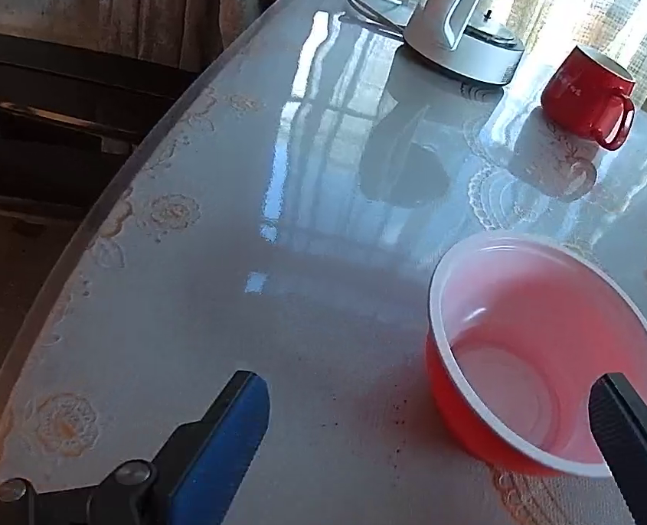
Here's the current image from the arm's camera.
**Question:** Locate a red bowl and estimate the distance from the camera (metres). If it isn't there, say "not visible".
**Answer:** (x=547, y=363), 0.210 metres

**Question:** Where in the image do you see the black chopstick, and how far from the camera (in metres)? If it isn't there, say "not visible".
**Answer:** not visible

